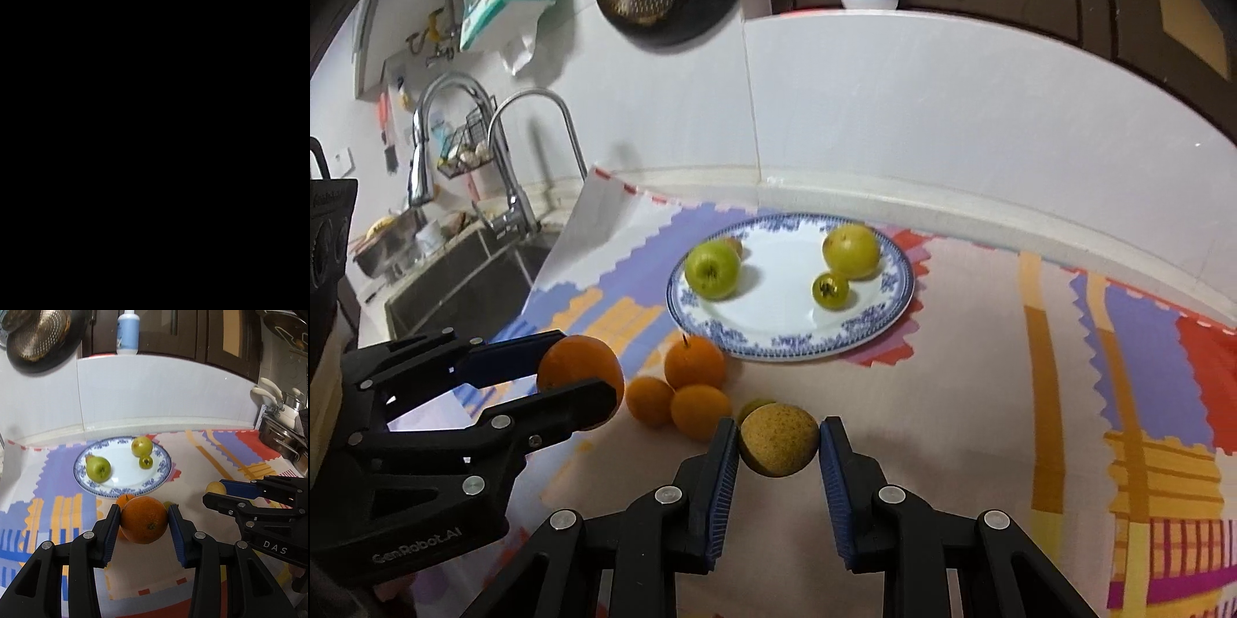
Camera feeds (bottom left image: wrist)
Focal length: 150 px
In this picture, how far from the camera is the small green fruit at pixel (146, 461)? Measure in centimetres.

30.3 centimetres.

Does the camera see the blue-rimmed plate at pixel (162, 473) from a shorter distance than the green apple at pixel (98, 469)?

No.

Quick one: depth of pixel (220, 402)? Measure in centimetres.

45.6 centimetres.

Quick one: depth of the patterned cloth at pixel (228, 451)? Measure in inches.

16.4 inches.

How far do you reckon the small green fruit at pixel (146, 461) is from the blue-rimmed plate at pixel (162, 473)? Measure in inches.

1.6 inches.

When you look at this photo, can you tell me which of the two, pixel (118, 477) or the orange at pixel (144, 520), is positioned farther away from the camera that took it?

Pixel (118, 477).

